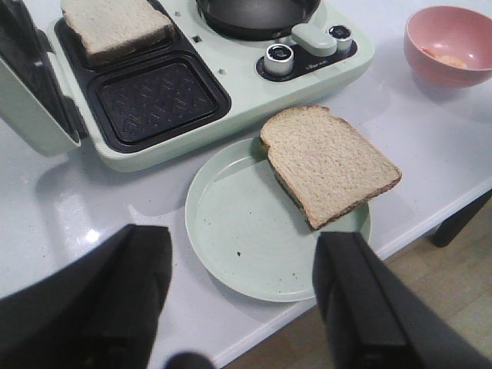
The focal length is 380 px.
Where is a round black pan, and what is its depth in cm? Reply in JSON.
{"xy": [244, 19], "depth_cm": 50.3}
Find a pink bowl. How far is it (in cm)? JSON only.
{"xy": [450, 31], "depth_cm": 53.4}
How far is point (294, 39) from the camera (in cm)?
43.6
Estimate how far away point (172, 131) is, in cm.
38.5
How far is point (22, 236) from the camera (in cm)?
37.9
